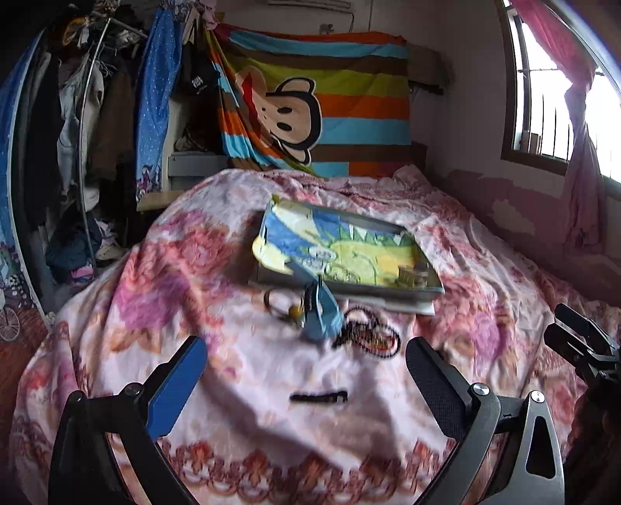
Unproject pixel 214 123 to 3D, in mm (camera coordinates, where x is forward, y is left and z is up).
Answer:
(1169, 561, 893)

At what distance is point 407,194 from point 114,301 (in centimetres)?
160.7

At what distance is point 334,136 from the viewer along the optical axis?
5.032 ft

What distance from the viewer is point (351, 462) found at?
0.457 ft

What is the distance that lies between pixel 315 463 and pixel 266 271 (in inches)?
10.54

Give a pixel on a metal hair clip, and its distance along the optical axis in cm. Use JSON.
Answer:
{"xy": [407, 273], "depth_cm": 41.6}

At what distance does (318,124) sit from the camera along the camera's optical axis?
4.839ft

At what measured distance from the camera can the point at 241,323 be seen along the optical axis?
28.3 centimetres

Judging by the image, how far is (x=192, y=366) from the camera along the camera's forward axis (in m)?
0.09

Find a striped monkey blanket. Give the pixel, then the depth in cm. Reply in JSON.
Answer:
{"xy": [310, 105], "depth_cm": 138.7}

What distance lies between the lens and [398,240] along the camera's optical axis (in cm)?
55.1

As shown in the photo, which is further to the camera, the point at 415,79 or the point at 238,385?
the point at 415,79

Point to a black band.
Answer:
(319,396)

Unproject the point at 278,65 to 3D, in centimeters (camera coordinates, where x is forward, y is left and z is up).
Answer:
(116.7, 19.1, 138.7)

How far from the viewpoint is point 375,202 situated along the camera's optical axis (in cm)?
121.1

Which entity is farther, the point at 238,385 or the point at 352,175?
the point at 352,175

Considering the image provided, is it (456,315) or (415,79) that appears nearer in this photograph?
(456,315)

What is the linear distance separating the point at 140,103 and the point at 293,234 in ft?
3.17

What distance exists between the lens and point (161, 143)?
0.90 meters

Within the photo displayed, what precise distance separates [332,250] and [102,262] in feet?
3.42

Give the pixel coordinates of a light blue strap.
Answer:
(322, 316)

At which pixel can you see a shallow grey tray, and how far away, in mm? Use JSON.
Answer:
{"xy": [391, 297], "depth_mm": 398}

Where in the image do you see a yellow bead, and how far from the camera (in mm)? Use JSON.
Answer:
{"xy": [295, 311], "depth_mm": 309}
